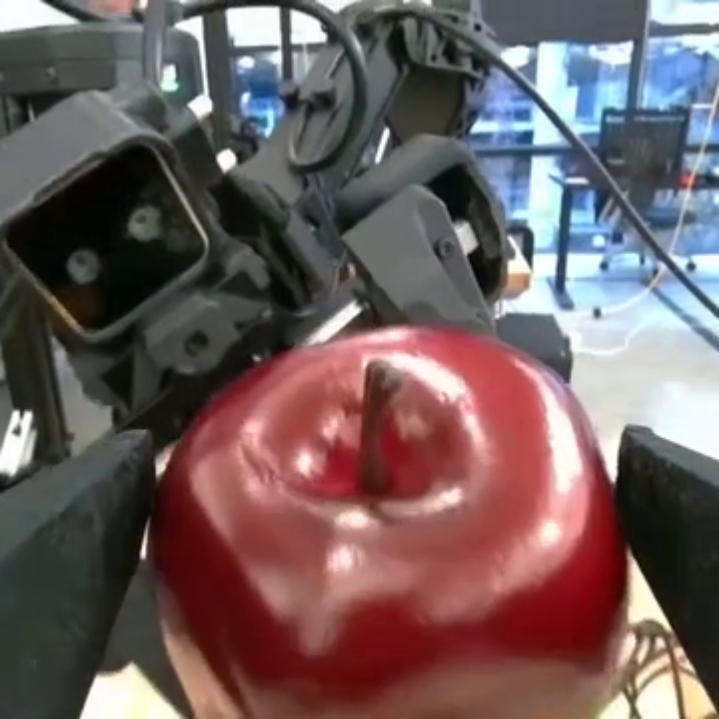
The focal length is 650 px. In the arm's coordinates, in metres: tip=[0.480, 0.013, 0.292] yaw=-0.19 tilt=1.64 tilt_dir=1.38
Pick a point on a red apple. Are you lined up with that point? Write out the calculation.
Red apple: at (386, 542)
Spot straight below the gripper: (397, 466)
Error right in the image ≈ -0.005 m
Error up in the image ≈ -0.028 m
Image right, in the arm's axes = (cos(yaw), sin(yaw)) = (cos(-0.19), sin(-0.19)) = (0.982, -0.189)
Image up, in the arm's axes = (-sin(yaw), cos(yaw)) = (0.189, 0.982)
Move = error right · image right + error up · image up = -0.005 · (0.982, -0.189) + (-0.028) · (0.189, 0.982) = (-0.010, -0.027) m
Target = tip + move = (0.480, 0.013) + (-0.010, -0.027) = (0.470, -0.014) m
Length of the move = √((-0.010)² + (-0.027)²) = 0.029 m
Lined up (within 0.02 m)? 0.029 ≥ 0.02, so no
